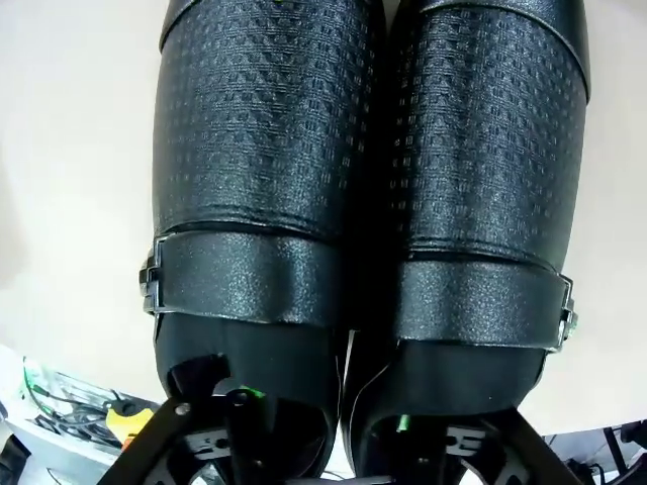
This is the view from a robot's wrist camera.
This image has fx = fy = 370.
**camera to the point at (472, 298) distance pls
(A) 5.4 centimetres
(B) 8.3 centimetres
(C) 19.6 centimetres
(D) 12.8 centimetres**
(B)

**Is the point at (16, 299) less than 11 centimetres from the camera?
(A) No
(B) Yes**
(A)

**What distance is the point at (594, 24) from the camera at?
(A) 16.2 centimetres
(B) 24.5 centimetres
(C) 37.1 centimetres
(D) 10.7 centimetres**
(D)

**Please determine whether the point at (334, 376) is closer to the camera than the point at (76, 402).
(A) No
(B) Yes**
(B)

